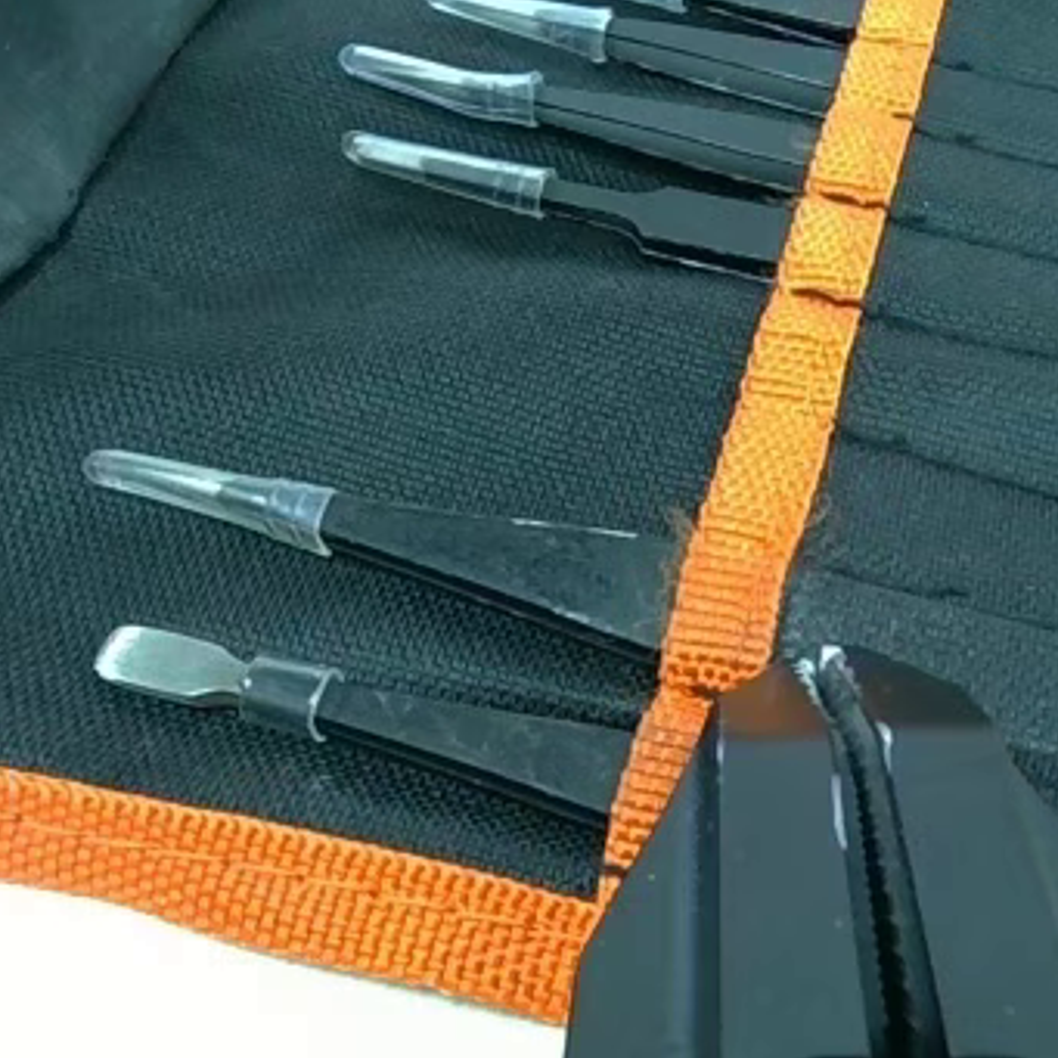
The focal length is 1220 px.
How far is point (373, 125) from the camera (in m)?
0.140
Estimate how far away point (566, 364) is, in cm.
12.2
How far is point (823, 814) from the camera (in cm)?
7.0
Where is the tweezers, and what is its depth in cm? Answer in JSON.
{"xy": [736, 144], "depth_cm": 13.6}
